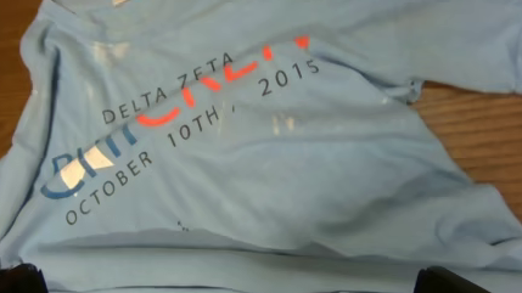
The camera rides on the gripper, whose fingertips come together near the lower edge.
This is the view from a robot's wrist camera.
Give me the fingertip distance to the blue cloth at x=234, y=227.
Answer:
around 271 mm
